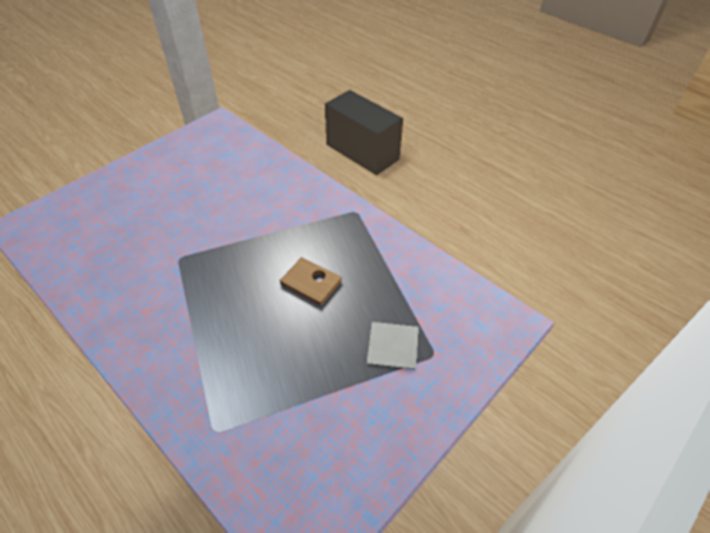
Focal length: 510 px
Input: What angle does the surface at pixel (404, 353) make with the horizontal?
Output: about 0°
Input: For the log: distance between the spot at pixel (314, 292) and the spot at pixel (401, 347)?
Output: about 7.1 inches
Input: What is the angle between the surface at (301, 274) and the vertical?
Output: about 90°
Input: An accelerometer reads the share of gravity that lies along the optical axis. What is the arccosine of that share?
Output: about 40°
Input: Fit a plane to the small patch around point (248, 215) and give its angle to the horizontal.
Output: about 0°
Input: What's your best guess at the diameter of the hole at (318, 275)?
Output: about 1.0 inches
